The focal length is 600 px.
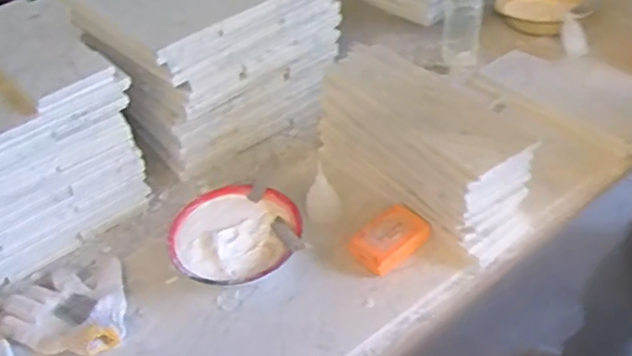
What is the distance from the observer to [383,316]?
2.320 feet

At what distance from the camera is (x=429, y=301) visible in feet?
2.389

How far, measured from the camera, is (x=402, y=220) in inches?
30.52

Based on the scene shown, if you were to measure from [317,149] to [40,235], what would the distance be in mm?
402

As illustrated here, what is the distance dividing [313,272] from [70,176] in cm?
34.2

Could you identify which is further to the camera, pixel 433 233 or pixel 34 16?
pixel 34 16

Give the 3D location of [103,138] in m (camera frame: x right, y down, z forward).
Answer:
(-0.281, -0.053, 0.792)

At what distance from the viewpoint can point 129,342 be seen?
69.7 cm

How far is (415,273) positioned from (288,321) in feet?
0.560

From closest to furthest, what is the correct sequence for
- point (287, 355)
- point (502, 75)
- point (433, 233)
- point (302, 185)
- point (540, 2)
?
1. point (287, 355)
2. point (433, 233)
3. point (302, 185)
4. point (502, 75)
5. point (540, 2)

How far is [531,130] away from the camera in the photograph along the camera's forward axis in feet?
2.979

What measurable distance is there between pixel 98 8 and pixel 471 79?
62.3 cm

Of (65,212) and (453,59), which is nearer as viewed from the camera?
(65,212)

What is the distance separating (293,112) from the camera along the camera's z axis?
3.230 ft

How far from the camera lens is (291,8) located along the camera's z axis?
2.946 feet

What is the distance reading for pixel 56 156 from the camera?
76.2 centimetres

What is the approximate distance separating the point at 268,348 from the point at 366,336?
0.373 feet

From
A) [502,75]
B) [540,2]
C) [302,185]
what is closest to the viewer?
[302,185]

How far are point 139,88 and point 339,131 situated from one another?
31.9cm

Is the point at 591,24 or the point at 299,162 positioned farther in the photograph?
the point at 591,24

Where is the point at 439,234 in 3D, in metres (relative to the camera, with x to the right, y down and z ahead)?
(0.162, 0.075, 0.788)

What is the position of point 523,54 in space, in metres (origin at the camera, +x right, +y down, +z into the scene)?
(0.365, -0.218, 1.054)

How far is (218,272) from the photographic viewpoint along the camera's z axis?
71.4 cm
